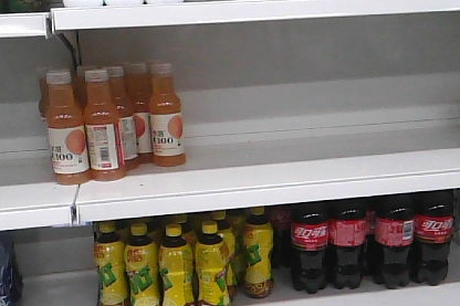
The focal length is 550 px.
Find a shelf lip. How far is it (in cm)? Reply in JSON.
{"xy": [445, 1], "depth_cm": 86.2}
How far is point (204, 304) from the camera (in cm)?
107.6
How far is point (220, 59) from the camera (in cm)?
119.9
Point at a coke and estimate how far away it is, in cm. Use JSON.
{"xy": [310, 220], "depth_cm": 112.9}
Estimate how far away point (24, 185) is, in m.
1.006
